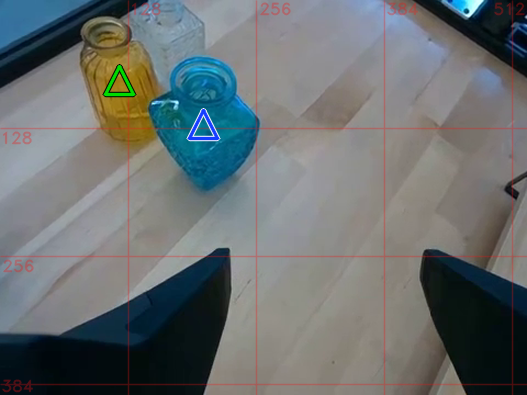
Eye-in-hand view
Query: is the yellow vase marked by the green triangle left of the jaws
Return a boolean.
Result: true
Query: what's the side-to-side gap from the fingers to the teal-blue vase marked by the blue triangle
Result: left: 7.8cm
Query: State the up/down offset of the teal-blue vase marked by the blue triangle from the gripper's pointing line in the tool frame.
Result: up: 1.8cm
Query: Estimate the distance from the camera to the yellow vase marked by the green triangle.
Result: 29.3cm
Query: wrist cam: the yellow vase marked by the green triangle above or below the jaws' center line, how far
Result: up: 4.9cm
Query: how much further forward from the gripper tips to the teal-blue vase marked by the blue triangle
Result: 17.6cm
